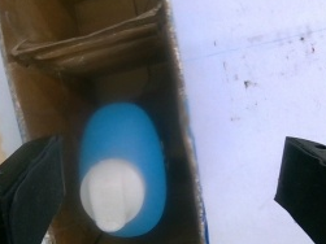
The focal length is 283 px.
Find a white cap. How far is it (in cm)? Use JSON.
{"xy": [110, 194], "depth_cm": 13.4}
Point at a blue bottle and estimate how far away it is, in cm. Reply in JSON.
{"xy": [122, 170], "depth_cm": 14.1}
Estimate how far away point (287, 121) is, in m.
0.314
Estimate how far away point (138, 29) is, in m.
0.180
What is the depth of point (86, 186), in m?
0.140
